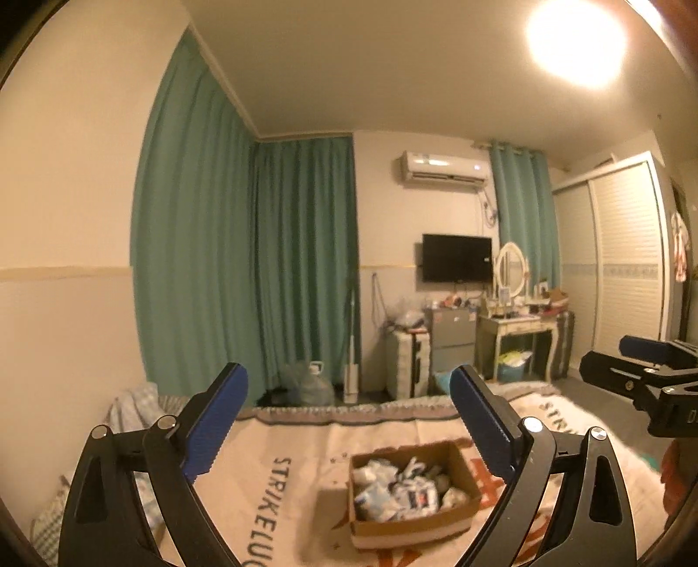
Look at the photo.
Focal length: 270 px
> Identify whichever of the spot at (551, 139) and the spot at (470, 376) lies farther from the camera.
spot at (551, 139)
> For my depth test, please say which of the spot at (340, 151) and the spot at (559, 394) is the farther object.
spot at (340, 151)
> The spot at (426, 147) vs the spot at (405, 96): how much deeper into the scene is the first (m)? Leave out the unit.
0.6
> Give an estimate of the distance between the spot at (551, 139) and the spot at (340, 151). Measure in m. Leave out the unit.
2.3
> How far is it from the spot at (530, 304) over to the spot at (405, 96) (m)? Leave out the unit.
2.1
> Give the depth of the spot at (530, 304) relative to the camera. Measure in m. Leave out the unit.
2.1
